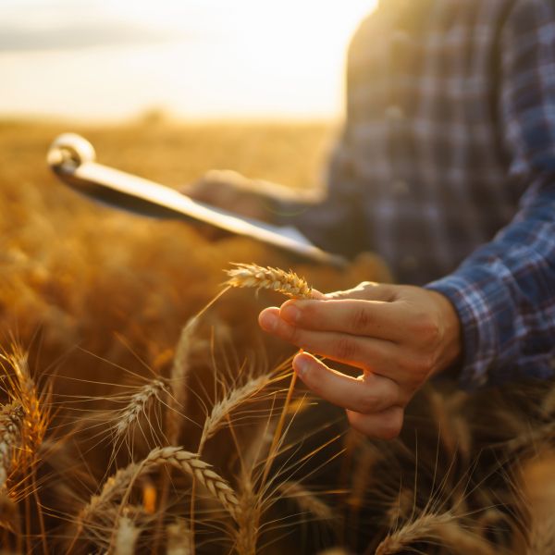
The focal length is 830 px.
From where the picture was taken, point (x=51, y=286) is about 0.852 m away.
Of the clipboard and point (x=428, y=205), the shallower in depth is the clipboard.
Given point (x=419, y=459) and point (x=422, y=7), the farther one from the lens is point (x=422, y=7).
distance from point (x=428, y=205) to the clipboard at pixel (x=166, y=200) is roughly 0.266 m
